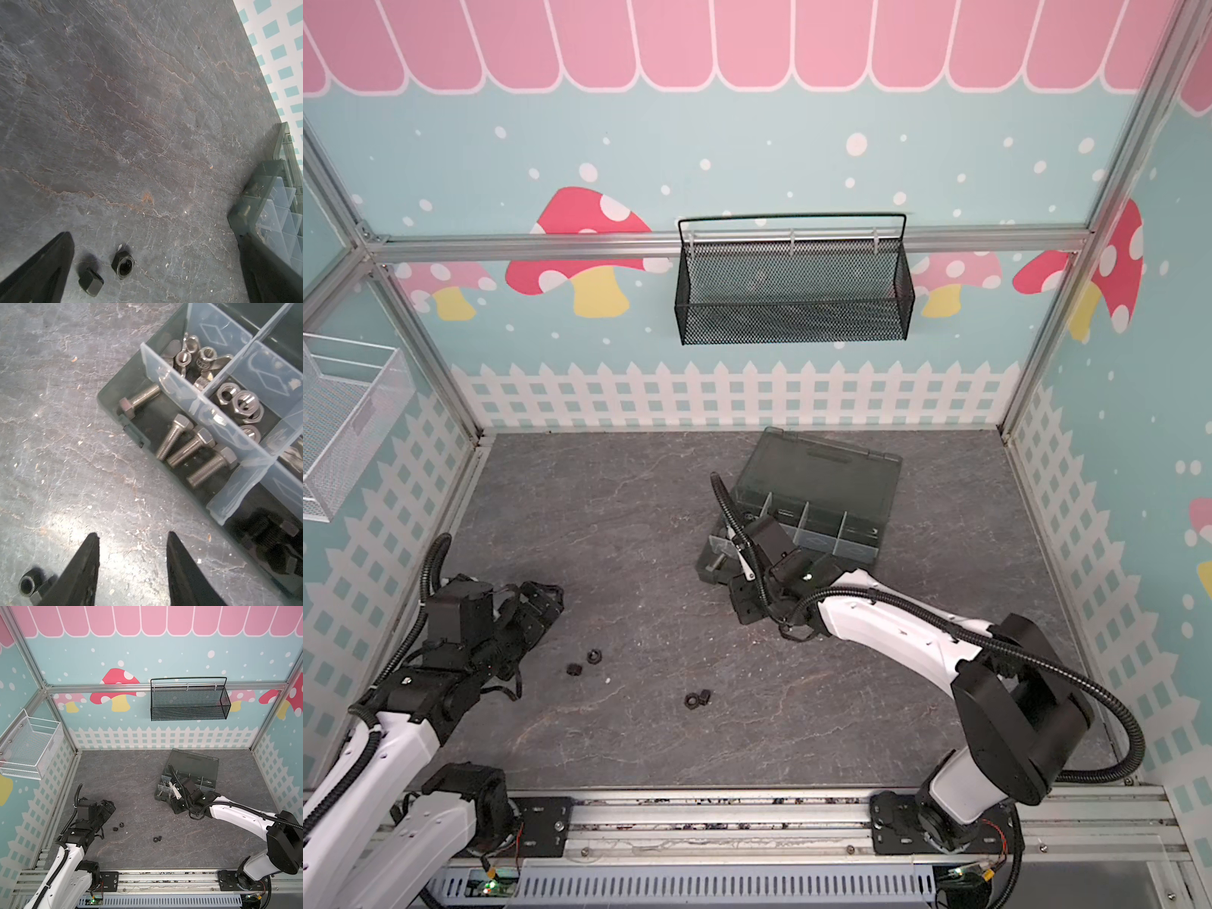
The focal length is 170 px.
Which way must you shift to be aligned with the open containers at (233, 492): left or right?
Right.
